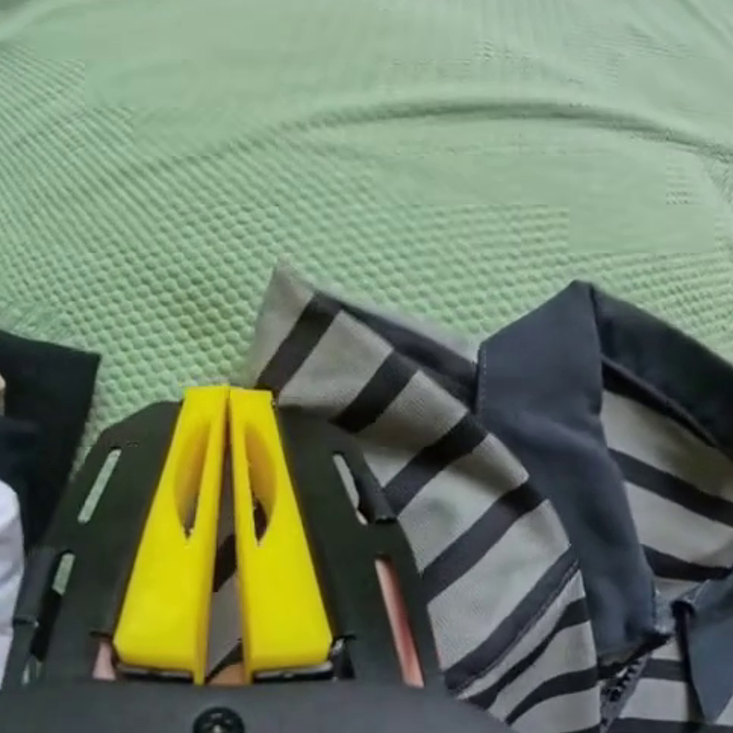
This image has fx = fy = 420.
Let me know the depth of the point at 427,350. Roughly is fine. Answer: 0.18 metres.
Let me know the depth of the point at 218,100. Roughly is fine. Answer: 0.20 metres.
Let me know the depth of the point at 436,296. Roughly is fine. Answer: 0.18 metres.
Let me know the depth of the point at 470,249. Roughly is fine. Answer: 0.19 metres.
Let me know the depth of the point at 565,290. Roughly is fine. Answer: 0.18 metres.
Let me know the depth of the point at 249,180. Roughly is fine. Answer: 0.19 metres.
